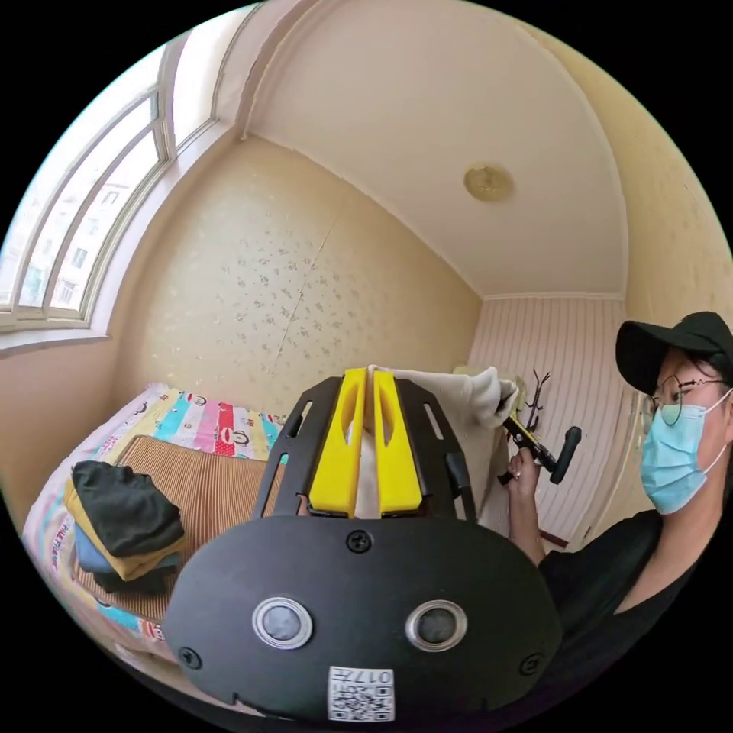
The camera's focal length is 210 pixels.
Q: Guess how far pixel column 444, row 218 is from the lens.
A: Looks like 2.39m.
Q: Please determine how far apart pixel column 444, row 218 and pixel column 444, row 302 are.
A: I'd say 1.35m.
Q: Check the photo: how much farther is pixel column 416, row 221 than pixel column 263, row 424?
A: Close to 0.70m.
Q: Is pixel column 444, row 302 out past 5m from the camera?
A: Nope
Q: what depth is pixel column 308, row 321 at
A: Close to 2.31m.
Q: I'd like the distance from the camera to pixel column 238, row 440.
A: I'd estimate 1.40m.
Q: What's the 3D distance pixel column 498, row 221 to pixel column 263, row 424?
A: Close to 3.65m.
